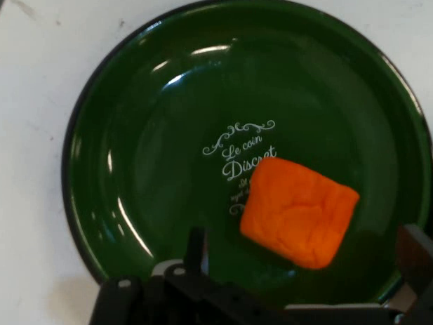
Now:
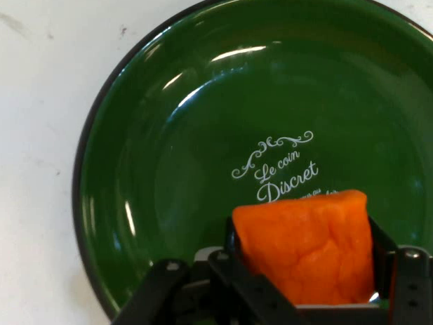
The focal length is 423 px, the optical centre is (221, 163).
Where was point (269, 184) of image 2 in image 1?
[234, 162]
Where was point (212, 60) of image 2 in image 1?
[194, 53]
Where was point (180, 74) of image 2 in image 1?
[165, 62]
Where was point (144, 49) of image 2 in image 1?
[137, 37]
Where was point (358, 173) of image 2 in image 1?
[309, 158]
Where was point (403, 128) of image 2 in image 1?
[349, 124]
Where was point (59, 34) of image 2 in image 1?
[65, 21]
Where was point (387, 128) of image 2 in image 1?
[336, 123]
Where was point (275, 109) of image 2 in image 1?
[244, 100]
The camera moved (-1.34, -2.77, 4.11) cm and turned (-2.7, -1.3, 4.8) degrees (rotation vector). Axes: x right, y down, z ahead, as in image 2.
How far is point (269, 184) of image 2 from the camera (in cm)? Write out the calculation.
In image 1: (234, 162)
Lens distortion: small
Without the rotation = (234, 162) rotated by (2.7, 1.3, -4.8) degrees = (243, 141)
Shift in y = 141 - 184 = -43 px
Pixels from centre = 141 - 163 = -22 px
Depth = (focal length * move down - pixels from centre * move ahead) / shift = (423 * (-2.77) - (-22) * 4.11) / (-43) = (-1171.71 - (-90.42)) / (-43) = -1081.29 / (-43) = 25.1 cm
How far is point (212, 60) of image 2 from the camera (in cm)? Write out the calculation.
In image 1: (194, 53)
Lens distortion: small
Without the rotation = (194, 53) rotated by (2.7, 1.3, -4.8) degrees = (193, 34)
Shift in y = 34 - 60 = -26 px
Pixels from centre = 34 - 163 = -129 px
Depth = (focal length * move down - pixels from centre * move ahead) / shift = (423 * (-2.77) - (-129) * 4.11) / (-26) = (-1171.71 - (-530.19)) / (-26) = -641.52 / (-26) = 24.7 cm
